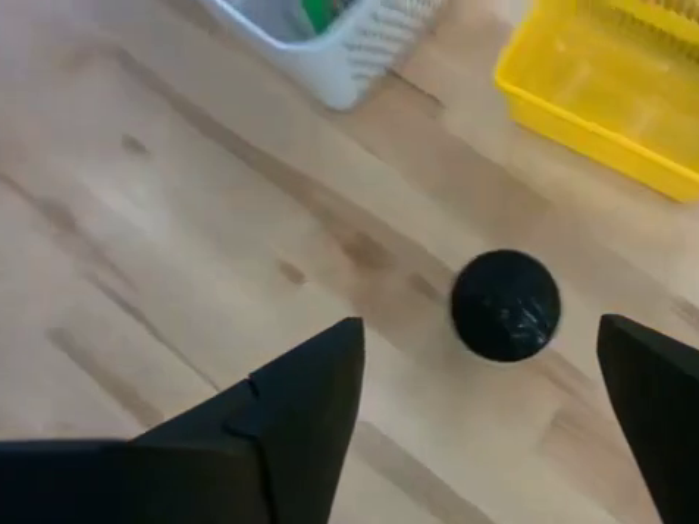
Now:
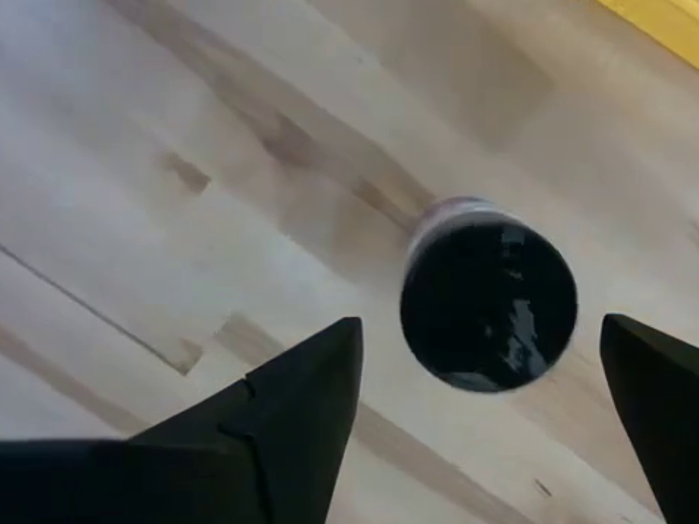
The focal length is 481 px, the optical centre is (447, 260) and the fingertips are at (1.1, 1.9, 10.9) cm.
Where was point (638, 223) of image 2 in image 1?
[629, 302]
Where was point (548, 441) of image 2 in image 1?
[575, 493]
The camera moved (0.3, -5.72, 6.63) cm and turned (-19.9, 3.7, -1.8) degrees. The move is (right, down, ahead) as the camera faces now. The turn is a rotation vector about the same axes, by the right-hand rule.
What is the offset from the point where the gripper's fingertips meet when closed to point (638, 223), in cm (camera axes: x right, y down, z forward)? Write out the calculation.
Match in image 1: (629, 302)
Lens distortion: small
Corrected for the turn = (629, 302) rotated by (19.9, -3.7, 1.8) degrees = (600, 138)
Parallax in y = 138 - 223 = -85 px
Pixels from centre = 138 - 260 = -122 px
Depth = (focal length * move down - pixels from centre * move ahead) / parallax = (481 * (-5.72) - (-122) * 6.63) / (-85) = (-2751.32 - (-808.86)) / (-85) = -1942.46 / (-85) = 22.9 cm
Right of the camera = (x - centre x) * depth / focal length = (638 - 447) * 22.9 / 481 = 9.1 cm
Down from the camera = (y - centre y) * depth / focal length = (223 - 260) * 22.9 / 481 = -1.8 cm
From the fingertips = (right, down, depth) - fingertips = (9.1, -1.8, 22.9) - (1.1, 1.9, 10.9) = (8.0, -3.7, 12.0) cm
Between the fingers? no
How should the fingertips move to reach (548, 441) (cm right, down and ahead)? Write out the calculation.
Match in image 1: (575, 493)
Lens distortion: small
Corrected for the turn = (575, 493) rotated by (19.9, -3.7, 1.8) degrees = (527, 311)
Parallax in y = 311 - 441 = -130 px
Pixels from centre = 311 - 260 = 51 px
Depth = (focal length * move down - pixels from centre * move ahead) / parallax = (481 * (-5.72) - 51 * 6.63) / (-130) = (-2751.32 - 338.13) / (-130) = -3089.45 / (-130) = 23.8 cm
Right of the camera = (x - centre x) * depth / focal length = (548 - 447) * 23.8 / 481 = 5.0 cm
Down from the camera = (y - centre y) * depth / focal length = (441 - 260) * 23.8 / 481 = 9.0 cm
From the fingertips = (right, down, depth) - fingertips = (5.0, 9.0, 23.8) - (1.1, 1.9, 10.9) = (3.9, 7.1, 12.9) cm
Between the fingers? no
